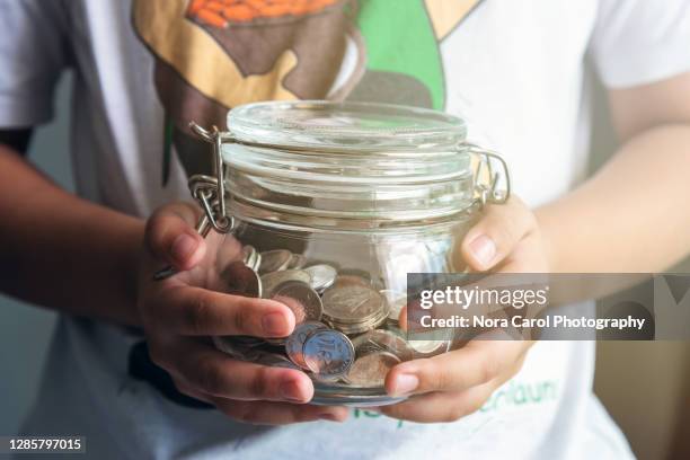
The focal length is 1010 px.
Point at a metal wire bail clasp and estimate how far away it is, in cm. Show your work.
Location: (212, 184)
Endpoints: (204, 129), (219, 232)
Size in pixels = √((219 - 204)² + (232 - 129)²) = 104 px
Physical size ≈ 4.2 cm
Depth = focal length · physical size / size in pixels = 1010 · 4.2 / 104 = 40.8 cm
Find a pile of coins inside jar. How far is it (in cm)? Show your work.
Location: (324, 320)
Endpoints: (227, 280), (441, 352)
Size in pixels = √((441 - 227)² + (352 - 280)²) = 226 px
Physical size ≈ 8.6 cm
Depth = focal length · physical size / size in pixels = 1010 · 8.6 / 226 = 38.4 cm
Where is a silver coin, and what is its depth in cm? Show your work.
Location: (352, 302)
Endpoints: (324, 302), (386, 303)
Size in pixels = √((386 - 324)² + (303 - 302)²) = 62 px
Physical size ≈ 2.4 cm
Depth = focal length · physical size / size in pixels = 1010 · 2.4 / 62 = 39.1 cm
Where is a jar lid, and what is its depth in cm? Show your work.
Location: (343, 125)
Endpoints: (228, 121), (465, 130)
Size in pixels = √((465 - 228)² + (130 - 121)²) = 237 px
Physical size ≈ 9.4 cm
Depth = focal length · physical size / size in pixels = 1010 · 9.4 / 237 = 40.1 cm
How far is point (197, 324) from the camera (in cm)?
39.0
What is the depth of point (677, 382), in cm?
49.4
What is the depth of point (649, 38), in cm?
49.7
